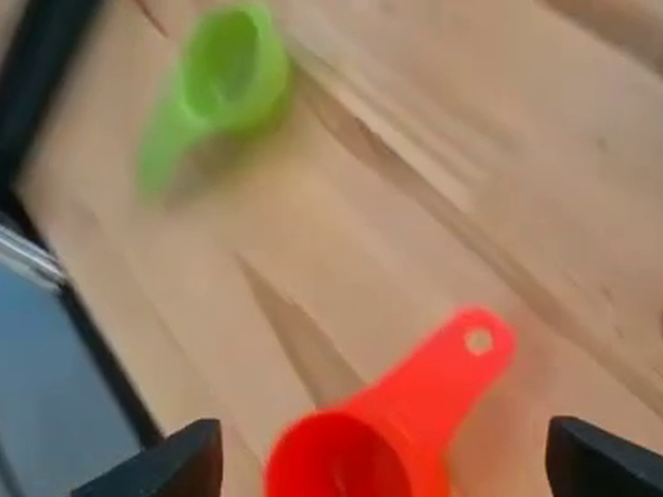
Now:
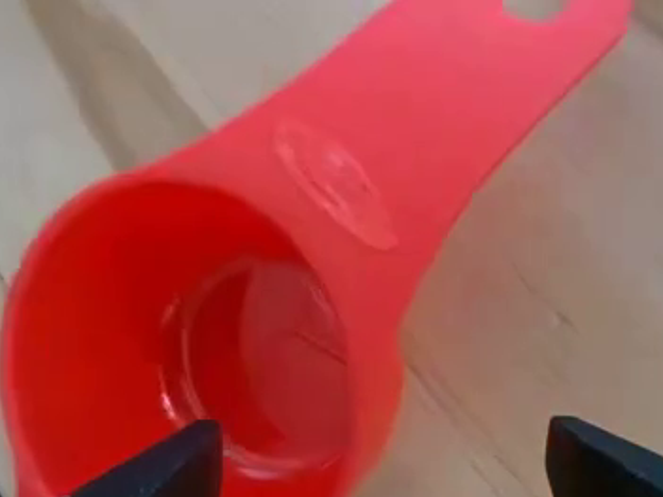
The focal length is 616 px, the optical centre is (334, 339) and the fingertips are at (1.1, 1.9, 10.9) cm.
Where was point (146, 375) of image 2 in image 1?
[324, 496]
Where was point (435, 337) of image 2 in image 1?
[471, 476]
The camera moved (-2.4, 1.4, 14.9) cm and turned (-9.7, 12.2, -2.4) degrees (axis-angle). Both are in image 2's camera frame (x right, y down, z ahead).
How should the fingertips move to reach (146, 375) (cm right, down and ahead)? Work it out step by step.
Same point in image 1: (324, 496)
Lens distortion: too large to triangulate
Depth ≈ 15.2 cm
Right of the camera = (x - centre x) · depth / focal length = (146 - 334) · 15.2 / 616 = -4.6 cm
Down from the camera = (y - centre y) · depth / focal length = (375 - 339) · 15.2 / 616 = 0.9 cm
From the fingertips = (right, down, depth) - fingertips = (-4.6, 0.9, 15.2) - (1.1, 1.9, 10.9) = (-5.7, -1.0, 4.3) cm
Between the fingers? no
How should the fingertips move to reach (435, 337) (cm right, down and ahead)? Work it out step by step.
Same point in image 1: (471, 476)
Lens distortion: small
Without the rotation = (471, 476) rotated by (9.7, -12.2, 2.4) degrees = (332, 370)
Disparity in x = 332 - 435 = -103 px
Pixels from centre = 332 - 334 = -2 px
Depth = (focal length · move right - pixels from centre · move ahead) / disparity = (616 · (-2.4) - (-2) · 14.9) / (-103) = (-1478.4 - (-29.8)) / (-103) = -1448.6 / (-103) = 14.1 cm
Right of the camera = (x - centre x) · depth / focal length = (435 - 334) · 14.1 / 616 = 2.3 cm
Down from the camera = (y - centre y) · depth / focal length = (337 - 339) · 14.1 / 616 = 0.0 cm
From the fingertips = (right, down, depth) - fingertips = (2.3, 0.0, 14.1) - (1.1, 1.9, 10.9) = (1.2, -1.9, 3.2) cm
Between the fingers? no
